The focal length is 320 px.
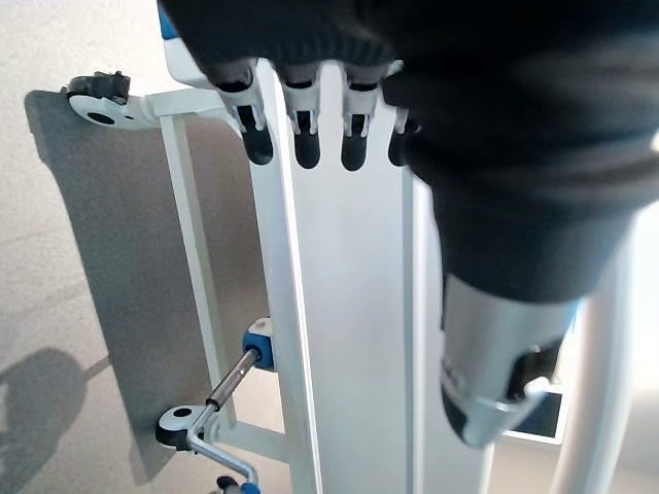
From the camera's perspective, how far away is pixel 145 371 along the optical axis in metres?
0.729

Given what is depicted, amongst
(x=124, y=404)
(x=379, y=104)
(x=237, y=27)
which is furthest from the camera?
(x=124, y=404)

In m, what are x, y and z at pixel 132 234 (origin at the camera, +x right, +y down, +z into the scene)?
(-0.430, -0.069, 0.673)

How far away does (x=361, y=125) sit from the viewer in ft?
0.527

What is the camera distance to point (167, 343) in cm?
77.4

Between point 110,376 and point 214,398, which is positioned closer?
point 214,398

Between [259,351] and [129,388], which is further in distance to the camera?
[129,388]

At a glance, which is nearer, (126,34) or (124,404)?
(126,34)

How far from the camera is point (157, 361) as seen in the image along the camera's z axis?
75.4cm

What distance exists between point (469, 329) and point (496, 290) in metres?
0.013

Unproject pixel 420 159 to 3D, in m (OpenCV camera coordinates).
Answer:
(0.017, -0.022, 0.065)

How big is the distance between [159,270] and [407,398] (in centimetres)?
63.9

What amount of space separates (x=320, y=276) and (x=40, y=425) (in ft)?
2.021

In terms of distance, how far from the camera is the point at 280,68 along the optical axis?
0.393 ft

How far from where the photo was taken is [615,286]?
252mm

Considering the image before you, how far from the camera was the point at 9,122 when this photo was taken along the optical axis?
47.8 centimetres

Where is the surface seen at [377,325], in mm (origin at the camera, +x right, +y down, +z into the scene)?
(40, 60, 326)

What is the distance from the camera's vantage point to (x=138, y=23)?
25.12 inches

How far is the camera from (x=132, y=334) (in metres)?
0.693

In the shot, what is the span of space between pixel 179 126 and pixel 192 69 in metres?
0.310

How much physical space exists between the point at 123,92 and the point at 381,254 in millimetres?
516

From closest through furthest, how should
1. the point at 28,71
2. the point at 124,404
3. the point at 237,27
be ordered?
the point at 237,27
the point at 28,71
the point at 124,404

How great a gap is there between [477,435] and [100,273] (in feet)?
2.421
